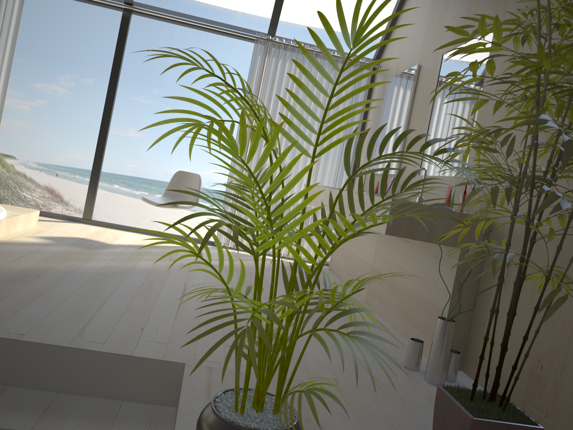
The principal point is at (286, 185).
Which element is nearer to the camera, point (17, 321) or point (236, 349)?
point (236, 349)

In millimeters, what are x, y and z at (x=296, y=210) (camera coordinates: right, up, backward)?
(23, -56, -1087)

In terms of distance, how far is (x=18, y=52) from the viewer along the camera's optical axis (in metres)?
12.9

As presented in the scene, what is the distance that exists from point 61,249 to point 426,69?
9.56ft

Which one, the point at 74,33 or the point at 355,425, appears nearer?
the point at 355,425

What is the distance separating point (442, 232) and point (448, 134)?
36.8 inches

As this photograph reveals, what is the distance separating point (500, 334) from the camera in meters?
2.23

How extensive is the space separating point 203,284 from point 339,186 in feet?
6.84

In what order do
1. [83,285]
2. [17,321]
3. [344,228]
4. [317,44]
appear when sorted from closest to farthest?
[317,44] → [17,321] → [83,285] → [344,228]

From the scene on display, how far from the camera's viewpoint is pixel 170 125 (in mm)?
14753

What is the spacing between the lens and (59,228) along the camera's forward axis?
4.16 m

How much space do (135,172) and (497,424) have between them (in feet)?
46.8

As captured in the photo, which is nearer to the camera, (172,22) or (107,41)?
(172,22)

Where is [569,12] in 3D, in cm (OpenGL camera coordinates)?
(73, 45, -128)

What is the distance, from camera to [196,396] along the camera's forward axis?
164 centimetres

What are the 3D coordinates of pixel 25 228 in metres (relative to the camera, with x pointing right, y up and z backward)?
(-2.04, -0.34, -3.87)

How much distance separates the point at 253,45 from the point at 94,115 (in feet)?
16.6

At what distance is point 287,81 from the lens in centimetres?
480

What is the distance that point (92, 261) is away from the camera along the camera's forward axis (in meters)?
3.23

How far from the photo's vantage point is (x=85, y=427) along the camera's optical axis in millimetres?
1637

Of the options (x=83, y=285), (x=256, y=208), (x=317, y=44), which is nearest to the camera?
(x=317, y=44)

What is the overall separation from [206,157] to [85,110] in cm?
363

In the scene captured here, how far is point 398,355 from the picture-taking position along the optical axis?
2516 millimetres
